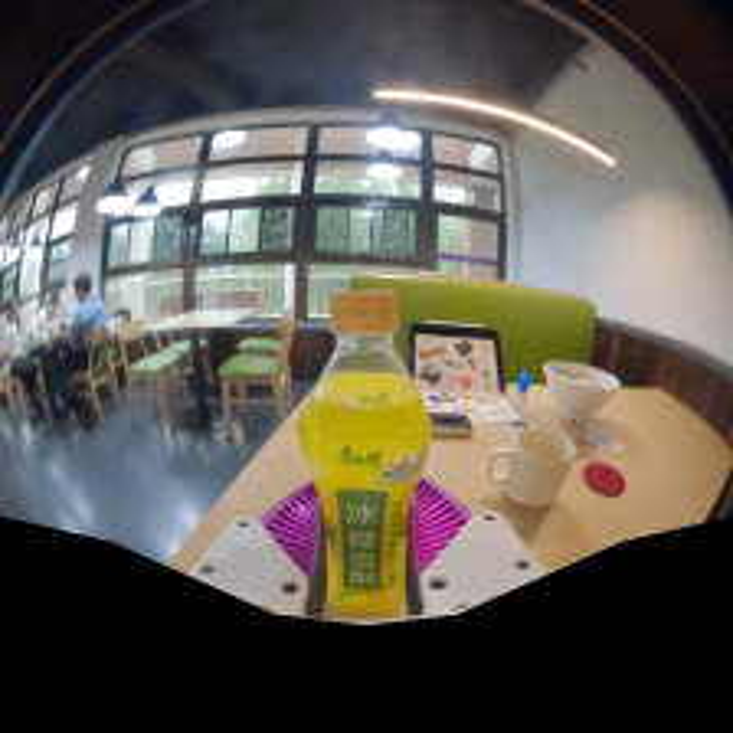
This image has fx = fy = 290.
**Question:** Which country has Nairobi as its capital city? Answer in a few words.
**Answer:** Kenya, in East Africa

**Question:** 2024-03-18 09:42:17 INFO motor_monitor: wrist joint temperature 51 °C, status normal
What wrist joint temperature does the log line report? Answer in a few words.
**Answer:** 51 °C

**Question:** Who's closer to the camera, the point @ (456, 364) or the spot at pixel (194, 309)? Return JSON.
**Answer:** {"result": "point @ (456, 364)"}

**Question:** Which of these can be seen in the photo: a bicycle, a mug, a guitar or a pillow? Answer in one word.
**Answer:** Mug

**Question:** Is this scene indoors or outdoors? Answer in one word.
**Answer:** Indoors

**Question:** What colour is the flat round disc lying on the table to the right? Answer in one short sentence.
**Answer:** The round disc is red.

**Question:** What's the distance to the green bench @ (525, 322) from the camera position in m? Roughly is fine. Return JSON.
**Answer:** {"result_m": 1.2}

